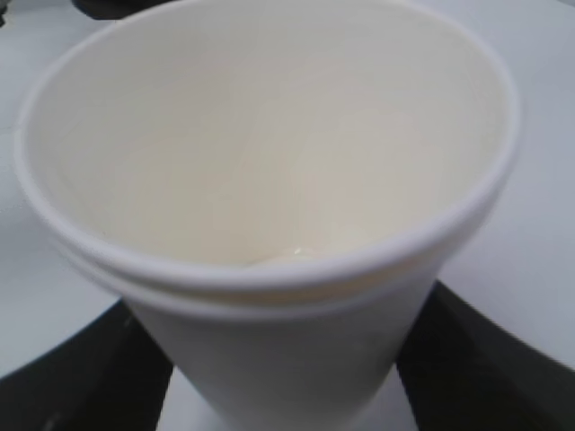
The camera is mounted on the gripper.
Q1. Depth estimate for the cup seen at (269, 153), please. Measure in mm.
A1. 113 mm

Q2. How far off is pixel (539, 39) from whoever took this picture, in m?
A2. 0.36 m

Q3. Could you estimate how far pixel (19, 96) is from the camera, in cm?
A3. 29 cm

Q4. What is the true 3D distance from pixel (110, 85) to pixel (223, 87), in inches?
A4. 1 in

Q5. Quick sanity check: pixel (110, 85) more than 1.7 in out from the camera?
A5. Yes

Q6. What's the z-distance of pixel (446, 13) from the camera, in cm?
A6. 40 cm

